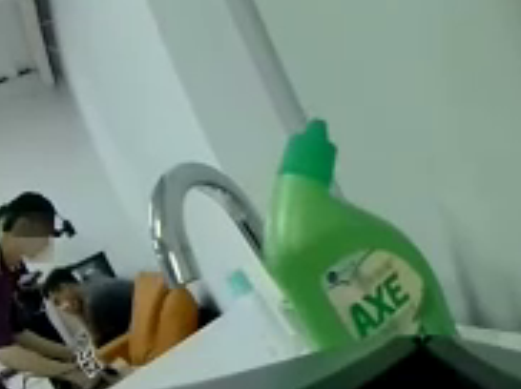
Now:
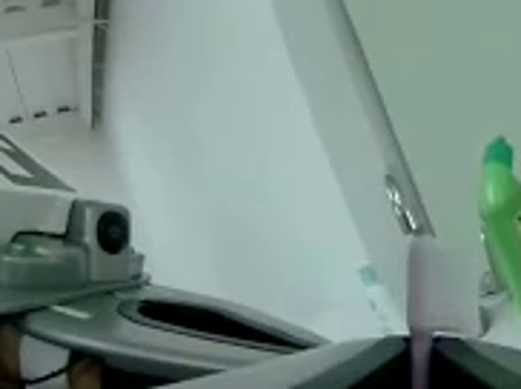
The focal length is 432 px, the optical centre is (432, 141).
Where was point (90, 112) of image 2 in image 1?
[49, 72]
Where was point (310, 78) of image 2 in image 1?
[174, 25]
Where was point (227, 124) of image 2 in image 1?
[127, 84]
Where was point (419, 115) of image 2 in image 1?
[313, 61]
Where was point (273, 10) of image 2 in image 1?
out of view
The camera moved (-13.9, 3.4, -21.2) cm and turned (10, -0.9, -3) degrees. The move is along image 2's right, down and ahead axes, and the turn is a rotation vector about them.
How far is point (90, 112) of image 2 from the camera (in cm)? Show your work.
In image 1: (49, 72)
Lens distortion: too large to triangulate
Depth ≈ 350.3 cm
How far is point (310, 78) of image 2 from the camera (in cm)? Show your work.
In image 1: (174, 25)
Lens distortion: too large to triangulate
Depth ≈ 84.7 cm
